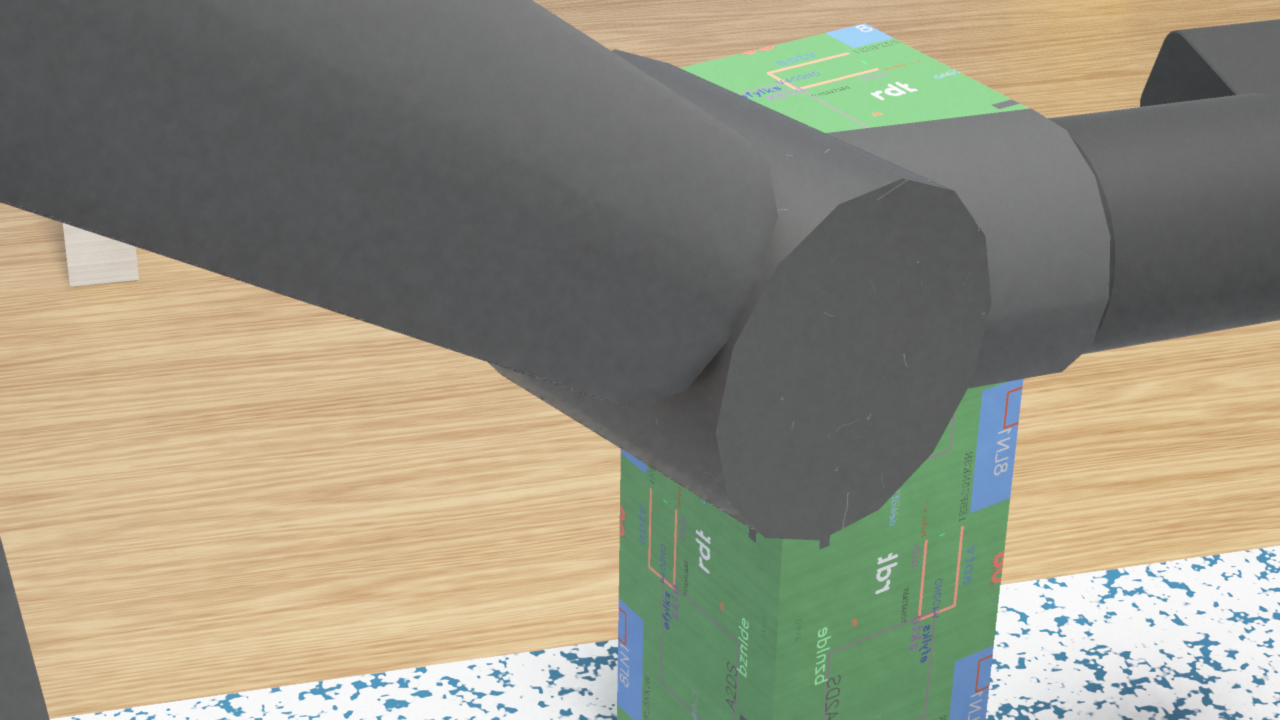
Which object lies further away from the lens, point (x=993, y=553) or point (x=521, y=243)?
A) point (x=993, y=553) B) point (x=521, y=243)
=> A
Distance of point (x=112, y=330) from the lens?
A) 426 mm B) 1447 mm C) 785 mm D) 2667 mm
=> D
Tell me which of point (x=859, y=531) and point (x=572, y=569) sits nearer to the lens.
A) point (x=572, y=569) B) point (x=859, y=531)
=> B
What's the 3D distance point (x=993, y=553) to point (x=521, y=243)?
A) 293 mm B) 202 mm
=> A
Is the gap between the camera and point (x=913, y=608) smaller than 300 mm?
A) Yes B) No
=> B
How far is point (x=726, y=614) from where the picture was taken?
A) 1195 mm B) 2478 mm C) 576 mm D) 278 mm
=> C
